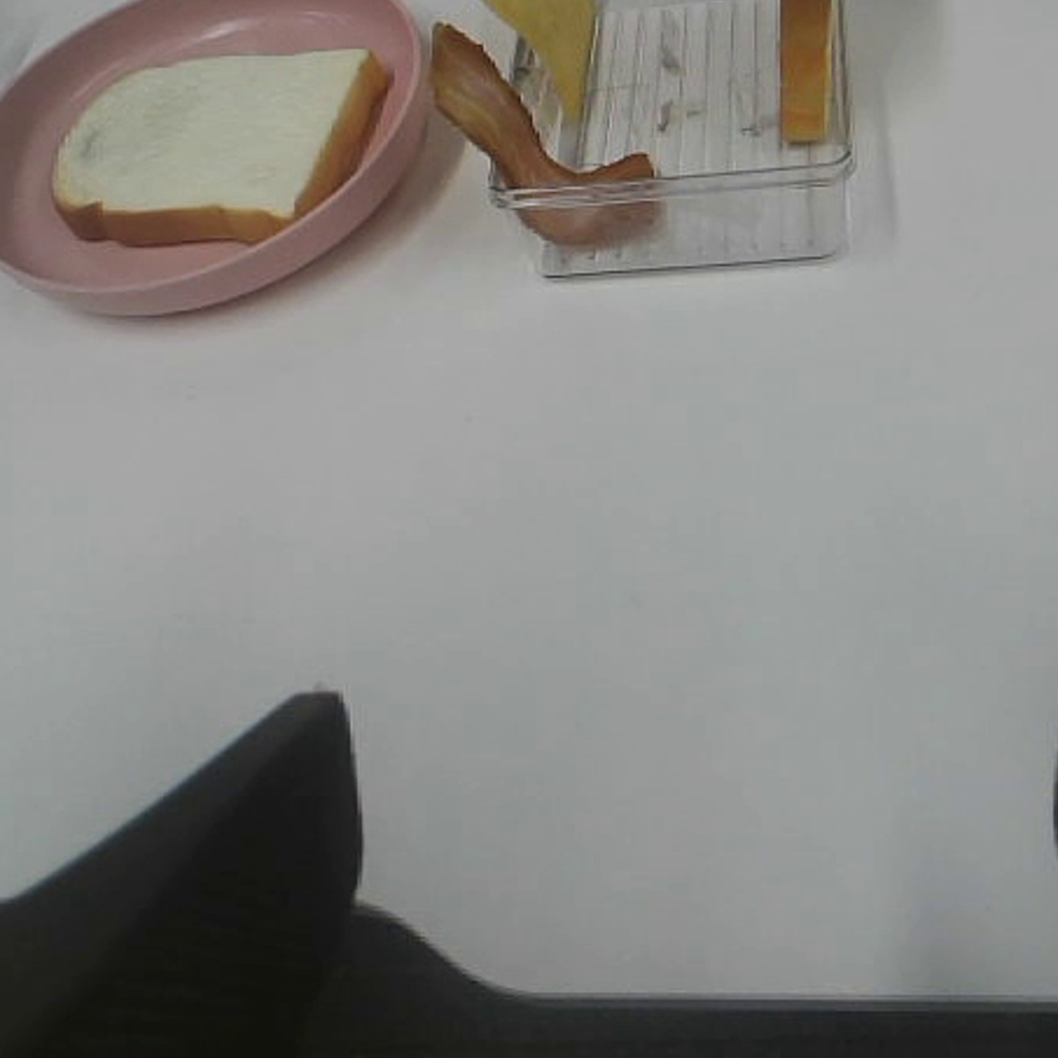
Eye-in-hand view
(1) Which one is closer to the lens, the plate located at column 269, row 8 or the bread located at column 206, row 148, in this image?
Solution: the bread
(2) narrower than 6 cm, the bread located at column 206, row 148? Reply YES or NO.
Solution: NO
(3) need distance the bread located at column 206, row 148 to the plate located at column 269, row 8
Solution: 11.6 cm
